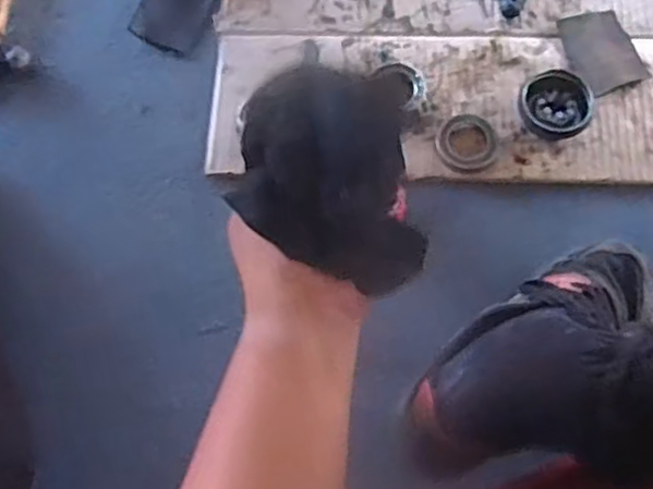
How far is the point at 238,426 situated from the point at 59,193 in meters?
0.460

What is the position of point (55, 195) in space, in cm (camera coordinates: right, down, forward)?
(-27.0, -5.1, 76.2)

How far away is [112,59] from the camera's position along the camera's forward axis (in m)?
0.826

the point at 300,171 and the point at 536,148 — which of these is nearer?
the point at 300,171

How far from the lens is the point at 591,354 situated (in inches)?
19.79

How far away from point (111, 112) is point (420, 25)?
1.133 feet

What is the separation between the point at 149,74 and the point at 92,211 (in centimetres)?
16.8

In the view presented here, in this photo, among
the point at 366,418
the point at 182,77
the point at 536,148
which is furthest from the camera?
the point at 182,77

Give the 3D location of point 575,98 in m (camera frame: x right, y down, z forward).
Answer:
(0.248, -0.146, 0.721)

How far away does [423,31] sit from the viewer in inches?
31.28

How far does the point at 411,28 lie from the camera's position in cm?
79.6

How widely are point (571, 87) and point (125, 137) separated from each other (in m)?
0.463

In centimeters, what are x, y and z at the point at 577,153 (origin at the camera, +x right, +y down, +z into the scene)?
(25.3, -9.3, 73.2)

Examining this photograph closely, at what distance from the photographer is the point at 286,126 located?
428 millimetres

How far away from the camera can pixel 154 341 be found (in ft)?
2.335

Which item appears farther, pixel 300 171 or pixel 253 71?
pixel 253 71

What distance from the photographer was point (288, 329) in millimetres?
406

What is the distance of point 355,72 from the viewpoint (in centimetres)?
77.9

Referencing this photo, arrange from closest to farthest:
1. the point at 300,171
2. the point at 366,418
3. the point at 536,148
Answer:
1. the point at 300,171
2. the point at 366,418
3. the point at 536,148

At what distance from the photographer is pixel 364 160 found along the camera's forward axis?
41.1 cm

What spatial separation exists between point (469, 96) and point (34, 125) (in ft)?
1.510

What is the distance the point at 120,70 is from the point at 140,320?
0.287 m

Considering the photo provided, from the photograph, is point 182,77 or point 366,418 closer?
point 366,418
